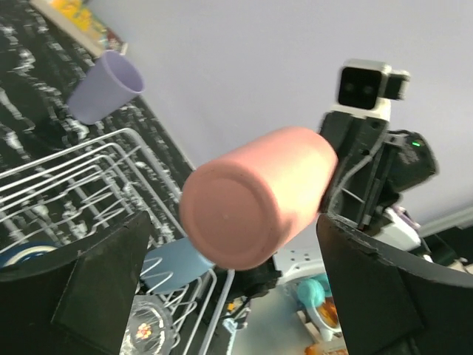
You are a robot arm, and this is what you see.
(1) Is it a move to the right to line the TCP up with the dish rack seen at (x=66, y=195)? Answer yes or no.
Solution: No
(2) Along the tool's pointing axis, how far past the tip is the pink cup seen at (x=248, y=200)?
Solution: 0.6 centimeters or so.
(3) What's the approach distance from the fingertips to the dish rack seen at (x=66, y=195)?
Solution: Roughly 18.4 centimeters.
